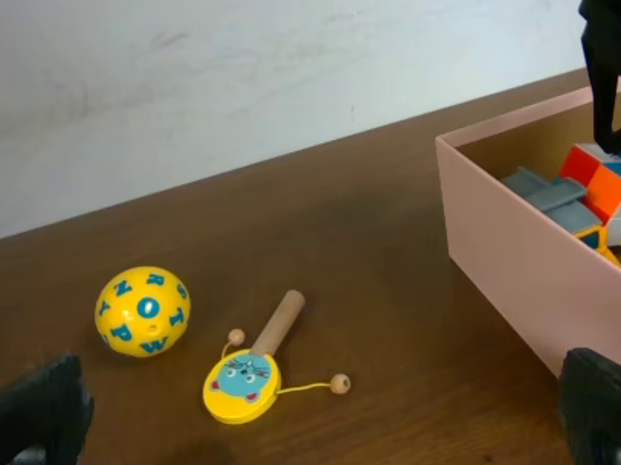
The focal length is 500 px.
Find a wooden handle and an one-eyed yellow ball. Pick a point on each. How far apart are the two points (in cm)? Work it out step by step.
Wooden handle: pixel (281, 322), depth ~ 34.7 cm
One-eyed yellow ball: pixel (145, 299), depth ~ 33.1 cm
Gap in the image plane ~ 9.2 cm
Depth gap = 34.7 - 33.1 = 1.6 cm
Straight-line distance = sqrt(gap in the image plane**2 + depth gap**2) = sqrt(9.2**2 + 1.6**2) = 9.3 cm
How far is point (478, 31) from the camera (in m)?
0.609
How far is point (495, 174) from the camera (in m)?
0.353
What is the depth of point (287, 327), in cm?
34.7
